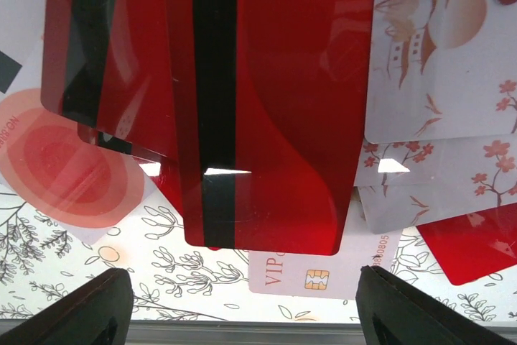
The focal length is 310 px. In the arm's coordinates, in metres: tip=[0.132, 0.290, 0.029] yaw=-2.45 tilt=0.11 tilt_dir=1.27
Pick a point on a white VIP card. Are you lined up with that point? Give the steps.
White VIP card: at (290, 274)
Where the gripper would land: (252, 249)
Offset right in the picture: about 0.014 m
Offset up in the picture: about -0.021 m
Picture right, in the arm's axes = (cos(yaw), sin(yaw)) = (cos(-2.45), sin(-2.45)) = (-0.770, -0.638)
Picture up, in the arm's axes = (-sin(yaw), cos(yaw)) = (0.638, -0.770)
Move = offset right * picture right + offset up * picture up = 0.014 * (-0.770, -0.638) + (-0.021) * (0.638, -0.770) = (-0.024, 0.007) m
New position = tip + move = (0.132, 0.290) + (-0.024, 0.007) = (0.108, 0.297) m
Distance to move = sqrt((-0.024)^2 + 0.007^2) = 0.025 m
Lined up (within 0.02 m)? 0.025 >= 0.02, so no
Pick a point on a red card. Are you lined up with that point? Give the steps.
Red card: at (485, 241)
Where the gripper would land: (252, 249)
Offset right in the picture: about 0.078 m
Offset up in the picture: about 0.004 m
Picture right, in the arm's axes = (cos(yaw), sin(yaw)) = (cos(-2.45), sin(-2.45)) = (-0.770, -0.638)
Picture up, in the arm's axes = (-sin(yaw), cos(yaw)) = (0.638, -0.770)
Move = offset right * picture right + offset up * picture up = 0.078 * (-0.770, -0.638) + 0.004 * (0.638, -0.770) = (-0.058, -0.053) m
New position = tip + move = (0.132, 0.290) + (-0.058, -0.053) = (0.074, 0.237) m
Distance to move = sqrt((-0.058)^2 + (-0.053)^2) = 0.079 m
Lined up (within 0.02 m)? 0.079 >= 0.02, so no
